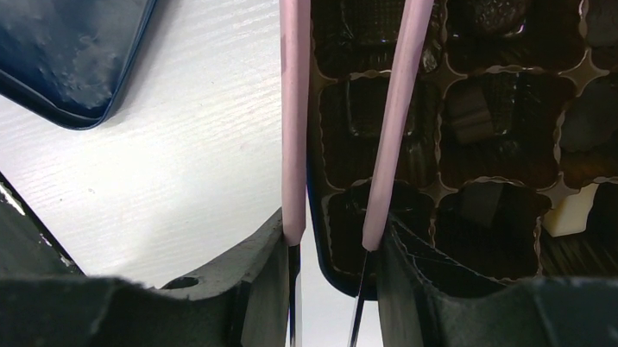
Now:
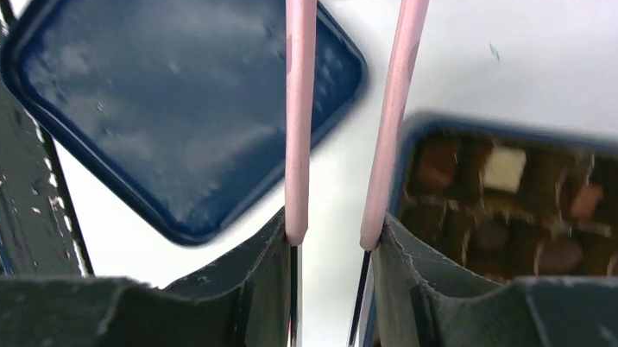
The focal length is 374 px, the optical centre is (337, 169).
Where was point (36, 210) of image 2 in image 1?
out of view
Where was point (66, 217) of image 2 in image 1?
out of view
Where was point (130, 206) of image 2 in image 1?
[3, 91]
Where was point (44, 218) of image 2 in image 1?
out of view
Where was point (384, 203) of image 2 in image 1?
moved
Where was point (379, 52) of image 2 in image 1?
out of view
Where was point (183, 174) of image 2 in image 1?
[40, 28]
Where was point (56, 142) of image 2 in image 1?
out of view
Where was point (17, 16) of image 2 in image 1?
out of view
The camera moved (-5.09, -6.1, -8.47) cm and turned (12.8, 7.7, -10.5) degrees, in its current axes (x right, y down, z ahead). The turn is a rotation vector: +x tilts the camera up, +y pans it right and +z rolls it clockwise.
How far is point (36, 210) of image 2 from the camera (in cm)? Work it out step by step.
In image 1: out of view, so can't triangulate
Estimated depth: about 27.6 cm
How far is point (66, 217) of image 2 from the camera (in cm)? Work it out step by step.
In image 1: out of view, so can't triangulate
Estimated depth: about 27.7 cm
